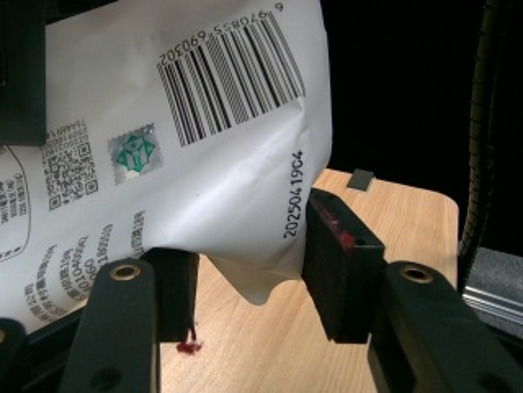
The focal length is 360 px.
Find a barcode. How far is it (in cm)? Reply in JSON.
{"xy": [232, 79], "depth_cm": 7.6}
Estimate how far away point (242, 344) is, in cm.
22.1
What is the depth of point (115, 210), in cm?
7.7
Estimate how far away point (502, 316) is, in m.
0.939
